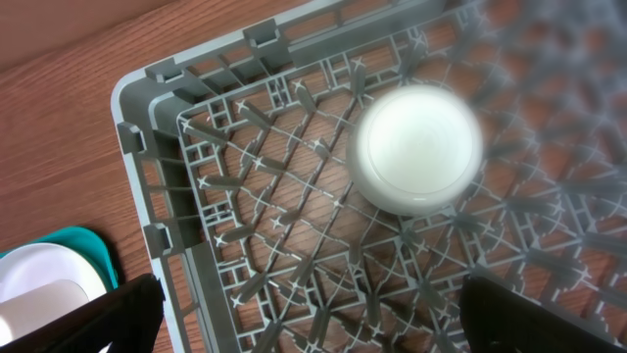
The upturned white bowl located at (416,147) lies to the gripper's right.
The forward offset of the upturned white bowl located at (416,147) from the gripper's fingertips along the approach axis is 17 centimeters.
